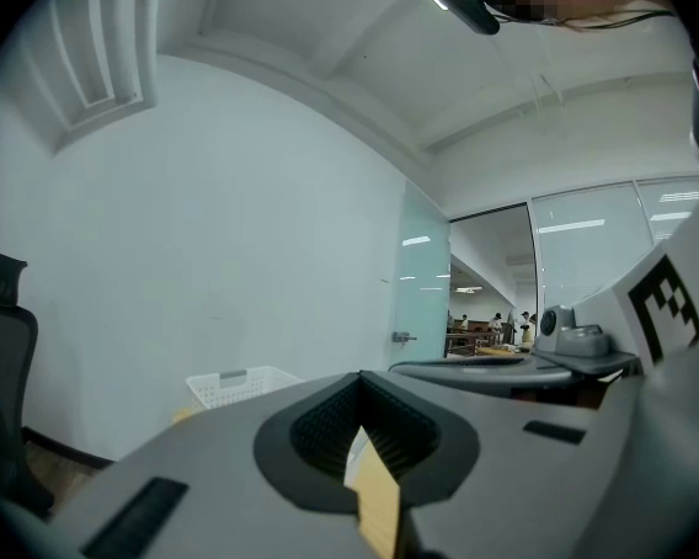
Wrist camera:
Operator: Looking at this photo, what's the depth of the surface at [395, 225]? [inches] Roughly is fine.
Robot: 59 in
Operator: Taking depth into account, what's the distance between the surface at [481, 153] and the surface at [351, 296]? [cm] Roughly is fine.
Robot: 232 cm
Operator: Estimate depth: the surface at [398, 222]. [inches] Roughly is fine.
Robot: 60 in
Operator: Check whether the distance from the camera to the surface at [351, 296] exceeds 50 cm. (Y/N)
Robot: Y
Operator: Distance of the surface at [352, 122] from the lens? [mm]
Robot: 1567 mm
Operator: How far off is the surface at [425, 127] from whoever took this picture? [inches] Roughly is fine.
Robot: 72 in
